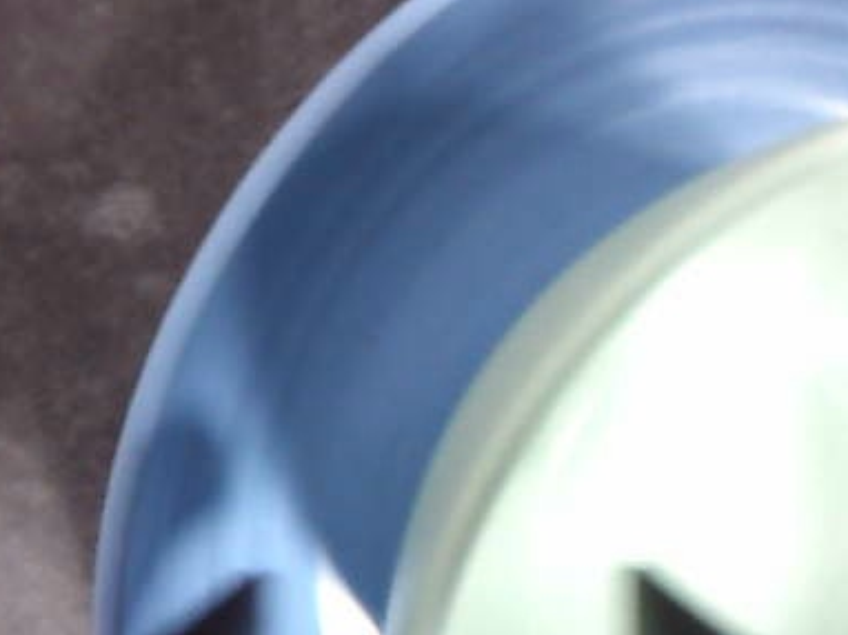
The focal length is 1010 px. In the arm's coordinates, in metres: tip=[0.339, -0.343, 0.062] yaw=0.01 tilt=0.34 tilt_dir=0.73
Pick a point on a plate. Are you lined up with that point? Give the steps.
Plate: pixel (391, 245)
Spot straight below the gripper: (404, 523)
Error right in the picture ≈ -0.003 m
Error up in the picture ≈ 0.042 m
Picture right, in the arm's axes = (cos(yaw), sin(yaw)) = (cos(0.01), sin(0.01)) = (1.000, 0.010)
Picture up, in the arm's axes = (-sin(yaw), cos(yaw)) = (-0.010, 1.000)
Move = error right × picture right + error up × picture up = -0.003 × (1.000, 0.010) + 0.042 × (-0.010, 1.000) = (-0.003, 0.042) m
Target = tip + move = (0.339, -0.343) + (-0.003, 0.042) = (0.336, -0.301) m
Distance to move = √((-0.003)² + 0.042²) = 0.042 m
Lined up (within 0.02 m)? 0.042 ≥ 0.02, so no
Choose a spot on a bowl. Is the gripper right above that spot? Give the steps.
Bowl: pixel (789, 465)
Spot straight below the gripper: (404, 523)
Error right in the picture ≈ 0.060 m
Error up in the picture ≈ 0.007 m
Picture right, in the arm's axes = (cos(yaw), sin(yaw)) = (cos(0.01), sin(0.01)) = (1.000, 0.010)
Picture up, in the arm's axes = (-sin(yaw), cos(yaw)) = (-0.010, 1.000)
Move = error right × picture right + error up × picture up = 0.060 × (1.000, 0.010) + 0.007 × (-0.010, 1.000) = (0.060, 0.008) m
Target = tip + move = (0.339, -0.343) + (0.060, 0.008) = (0.399, -0.335) m
Distance to move = √(0.060² + 0.008²) = 0.061 m
Lined up (within 0.02 m)? 0.061 ≥ 0.02, so no
